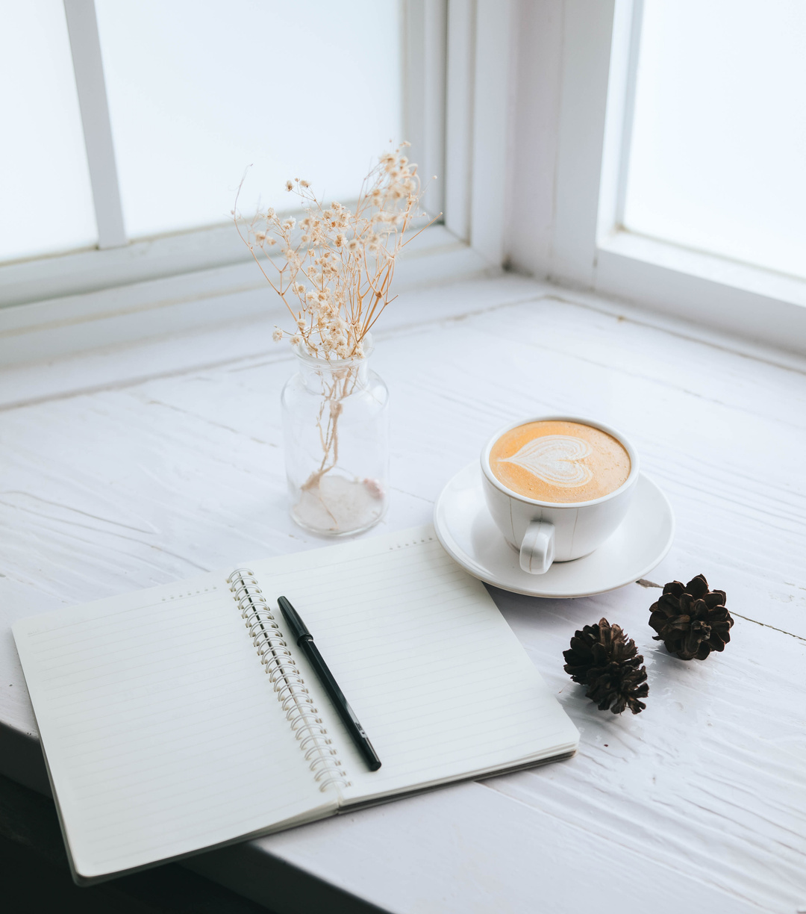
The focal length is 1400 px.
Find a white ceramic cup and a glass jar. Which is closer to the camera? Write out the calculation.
White ceramic cup: pixel (557, 518), depth ≈ 83.9 cm
Glass jar: pixel (336, 444), depth ≈ 93.4 cm
Comparison: 83.9 < 93.4
Answer: white ceramic cup
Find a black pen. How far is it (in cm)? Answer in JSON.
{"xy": [328, 682], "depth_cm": 81.6}
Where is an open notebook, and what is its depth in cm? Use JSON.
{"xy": [256, 706], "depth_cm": 81.1}
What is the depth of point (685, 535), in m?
0.94
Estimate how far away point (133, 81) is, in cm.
110.0
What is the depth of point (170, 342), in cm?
118.3
